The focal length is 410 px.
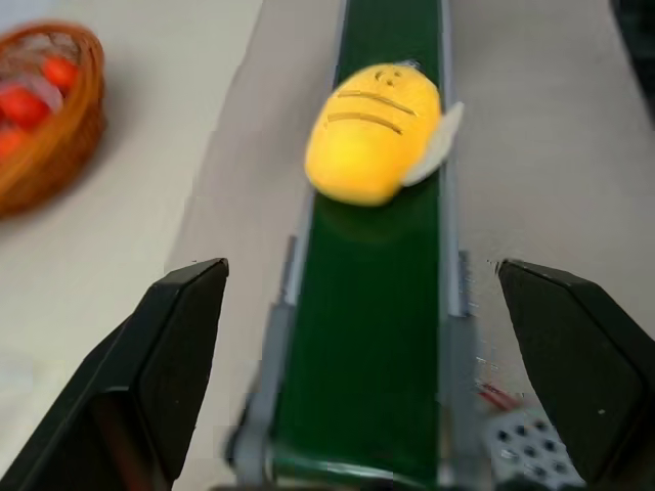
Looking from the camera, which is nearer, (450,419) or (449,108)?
(450,419)

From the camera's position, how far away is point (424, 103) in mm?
215

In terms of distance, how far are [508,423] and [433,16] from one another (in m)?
0.29

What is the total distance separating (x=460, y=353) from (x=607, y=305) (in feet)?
0.39

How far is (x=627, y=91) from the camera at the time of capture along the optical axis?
325 mm

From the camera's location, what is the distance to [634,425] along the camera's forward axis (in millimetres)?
61

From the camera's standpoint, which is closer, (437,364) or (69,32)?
(437,364)

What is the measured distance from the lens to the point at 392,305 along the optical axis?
20.1 cm

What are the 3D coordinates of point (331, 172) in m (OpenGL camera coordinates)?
(0.003, 0.040, -0.215)

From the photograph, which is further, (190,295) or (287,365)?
(287,365)

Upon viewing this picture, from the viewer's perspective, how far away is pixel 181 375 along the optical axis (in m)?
0.07

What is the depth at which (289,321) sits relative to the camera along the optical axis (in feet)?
0.69

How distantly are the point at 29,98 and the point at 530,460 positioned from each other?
0.53m

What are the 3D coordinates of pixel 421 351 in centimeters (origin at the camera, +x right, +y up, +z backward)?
(4.4, -4.8, -18.7)

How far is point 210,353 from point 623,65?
1.359ft

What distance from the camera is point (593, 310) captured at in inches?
2.77

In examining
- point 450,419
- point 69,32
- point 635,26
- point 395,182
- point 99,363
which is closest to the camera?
point 99,363

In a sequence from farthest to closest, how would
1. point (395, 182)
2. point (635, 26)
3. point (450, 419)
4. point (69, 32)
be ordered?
point (69, 32) > point (635, 26) > point (395, 182) > point (450, 419)

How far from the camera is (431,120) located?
0.22 m

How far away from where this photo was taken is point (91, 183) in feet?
1.31

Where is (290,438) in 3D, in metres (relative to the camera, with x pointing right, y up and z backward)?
(-0.016, -0.087, -0.184)
